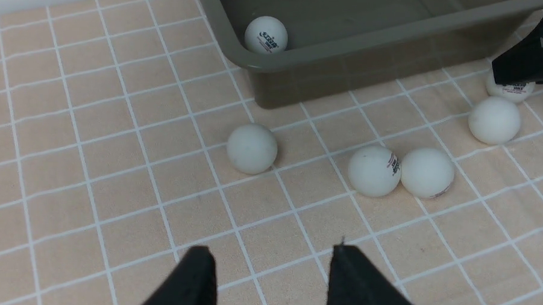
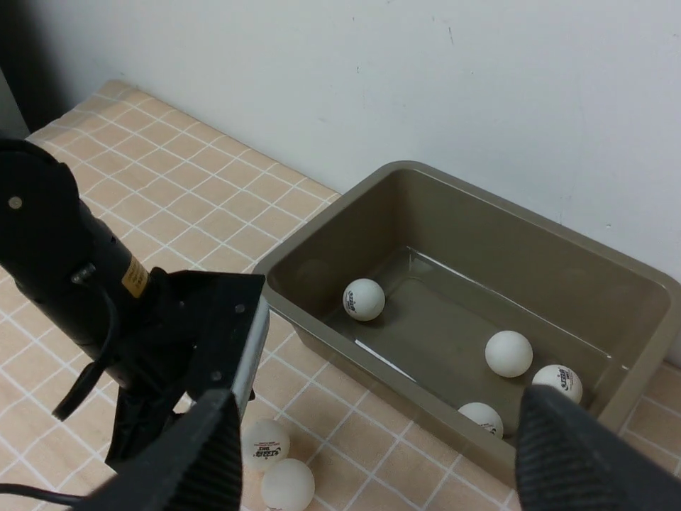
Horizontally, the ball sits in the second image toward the right.
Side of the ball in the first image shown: right.
